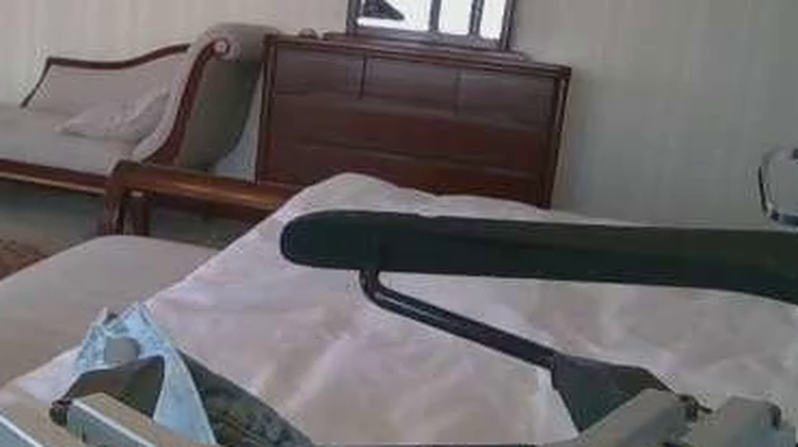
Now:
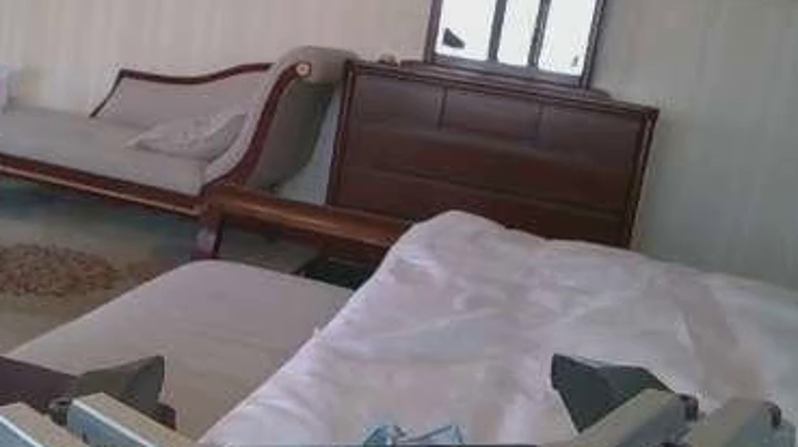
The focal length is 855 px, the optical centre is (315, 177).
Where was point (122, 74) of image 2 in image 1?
[49, 62]
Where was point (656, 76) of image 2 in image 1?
[571, 36]
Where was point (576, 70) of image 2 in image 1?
[495, 33]
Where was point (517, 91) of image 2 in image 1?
[434, 57]
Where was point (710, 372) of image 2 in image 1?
[546, 305]
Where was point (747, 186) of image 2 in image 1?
[665, 139]
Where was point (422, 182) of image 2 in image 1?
[347, 152]
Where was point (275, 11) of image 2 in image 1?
out of view
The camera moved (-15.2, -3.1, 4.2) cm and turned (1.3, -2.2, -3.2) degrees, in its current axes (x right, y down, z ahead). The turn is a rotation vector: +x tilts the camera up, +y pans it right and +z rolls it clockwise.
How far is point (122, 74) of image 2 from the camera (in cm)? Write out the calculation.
Match in image 1: (49, 62)
Lens distortion: small
Without the rotation = (49, 62) rotated by (-1.3, 2.2, 3.2) degrees = (91, 69)
Parallax in x = 91 - 122 = -31 px
Pixels from centre = 91 - 315 = -224 px
Depth = (focal length * move right - pixels from centre * move ahead) / parallax = (855 * (-15.2) - (-224) * 4.2) / (-31) = (-12996 - (-940.8)) / (-31) = -12055.2 / (-31) = 388.9 cm
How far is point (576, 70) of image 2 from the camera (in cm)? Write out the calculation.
Match in image 1: (495, 33)
Lens distortion: small
Without the rotation = (495, 33) rotated by (-1.3, 2.2, 3.2) degrees = (536, 63)
Parallax in x = 536 - 576 = -40 px
Pixels from centre = 536 - 315 = 221 px
Depth = (focal length * move right - pixels from centre * move ahead) / parallax = (855 * (-15.2) - 221 * 4.2) / (-40) = (-12996 - 928.2) / (-40) = -13924.2 / (-40) = 348.1 cm
